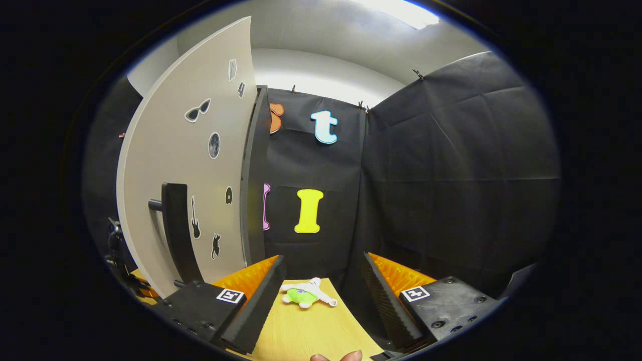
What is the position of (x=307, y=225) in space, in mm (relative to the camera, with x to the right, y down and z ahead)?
(-93, 297, 982)

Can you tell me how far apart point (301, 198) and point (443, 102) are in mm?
987

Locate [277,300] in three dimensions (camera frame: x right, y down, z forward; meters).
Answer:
(-0.197, 0.586, 0.516)

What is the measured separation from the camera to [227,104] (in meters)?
0.219

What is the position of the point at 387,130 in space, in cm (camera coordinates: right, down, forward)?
(41.2, -38.4, 89.2)

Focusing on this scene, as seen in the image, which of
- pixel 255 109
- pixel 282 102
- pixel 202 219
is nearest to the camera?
pixel 202 219

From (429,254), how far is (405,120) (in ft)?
2.588

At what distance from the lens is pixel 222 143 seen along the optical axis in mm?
238

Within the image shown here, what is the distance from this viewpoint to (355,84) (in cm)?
111.8

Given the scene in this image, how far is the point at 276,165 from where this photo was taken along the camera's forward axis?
35.48 inches

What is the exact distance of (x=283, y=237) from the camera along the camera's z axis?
92.2 centimetres

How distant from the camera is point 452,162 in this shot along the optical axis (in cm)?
49.3

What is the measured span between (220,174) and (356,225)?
1.007 metres

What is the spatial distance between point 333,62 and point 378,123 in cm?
80.2

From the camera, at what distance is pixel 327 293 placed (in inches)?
25.48

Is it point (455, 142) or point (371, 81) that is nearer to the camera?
point (455, 142)

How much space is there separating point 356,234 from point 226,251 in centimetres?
95.9

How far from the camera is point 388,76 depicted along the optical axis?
1255 mm

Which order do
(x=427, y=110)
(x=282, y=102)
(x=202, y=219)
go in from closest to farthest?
(x=202, y=219) → (x=427, y=110) → (x=282, y=102)

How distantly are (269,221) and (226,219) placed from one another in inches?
25.30

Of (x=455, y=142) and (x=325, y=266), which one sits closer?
(x=455, y=142)

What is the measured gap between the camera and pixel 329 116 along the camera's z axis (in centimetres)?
102.6

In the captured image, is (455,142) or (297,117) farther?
(297,117)
